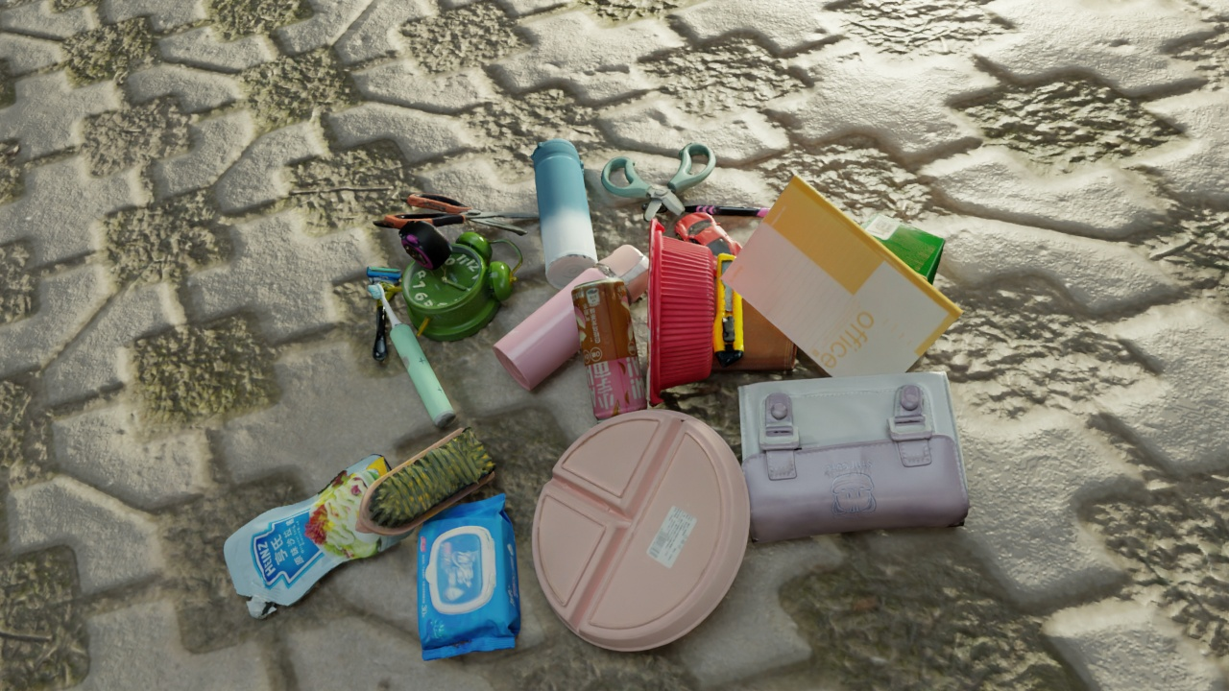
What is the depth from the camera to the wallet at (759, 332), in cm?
96.8
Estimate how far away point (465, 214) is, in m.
1.113
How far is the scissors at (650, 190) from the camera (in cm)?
111.0
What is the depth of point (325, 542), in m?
0.894
